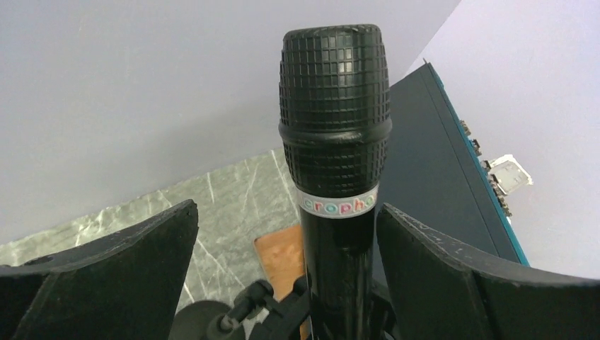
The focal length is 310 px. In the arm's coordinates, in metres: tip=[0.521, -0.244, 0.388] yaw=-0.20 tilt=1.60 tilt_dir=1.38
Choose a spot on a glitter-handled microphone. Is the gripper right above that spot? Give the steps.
Glitter-handled microphone: pixel (334, 85)
Going straight down, the gripper lands at: (286, 207)
Gap right in the image ≈ -0.006 m (measured parallel to the ground, though from here the point appears right of the landing spot)
Gap up in the image ≈ 0.007 m
Image right, in the arm's axes = (cos(yaw), sin(yaw)) = (cos(-0.20), sin(-0.20)) = (0.980, -0.199)
Image up, in the arm's axes = (-sin(yaw), cos(yaw)) = (0.199, 0.980)
Move = gap right × image right + gap up × image up = -0.006 × (0.980, -0.199) + 0.007 × (0.199, 0.980) = (-0.004, 0.008) m
New position = tip + move = (0.521, -0.244) + (-0.004, 0.008) = (0.517, -0.236) m
Length of the move = √((-0.004)² + 0.008²) = 0.009 m
Lined up (within 0.02 m)? 0.009 < 0.02, so yes
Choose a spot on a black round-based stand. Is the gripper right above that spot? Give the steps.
Black round-based stand: pixel (194, 318)
Going straight down, the gripper lands at: (286, 207)
Gap right in the image ≈ -0.019 m
Gap up in the image ≈ 0.032 m (measured parallel to the ground, though from here the point appears below the landing spot)
Image right, in the arm's axes = (cos(yaw), sin(yaw)) = (cos(-0.20), sin(-0.20)) = (0.980, -0.199)
Image up, in the arm's axes = (-sin(yaw), cos(yaw)) = (0.199, 0.980)
Move = gap right × image right + gap up × image up = -0.019 × (0.980, -0.199) + 0.032 × (0.199, 0.980) = (-0.012, 0.035) m
New position = tip + move = (0.521, -0.244) + (-0.012, 0.035) = (0.509, -0.209) m
Length of the move = √((-0.012)² + 0.035²) = 0.037 m
Lined up (within 0.02 m)? 0.037 ≥ 0.02, so no
